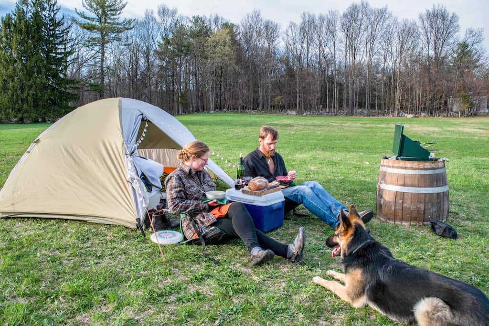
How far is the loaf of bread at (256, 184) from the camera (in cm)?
422.7
